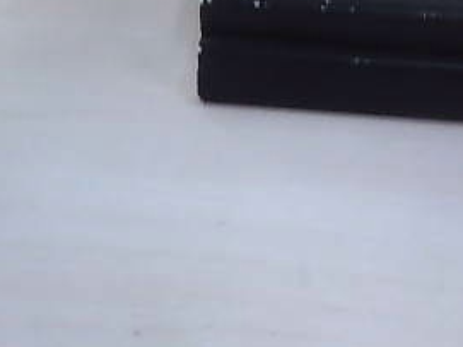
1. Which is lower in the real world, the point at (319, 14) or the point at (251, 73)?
The point at (251, 73)
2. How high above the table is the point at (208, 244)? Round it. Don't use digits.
Zero centimetres
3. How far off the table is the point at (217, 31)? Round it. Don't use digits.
Three centimetres
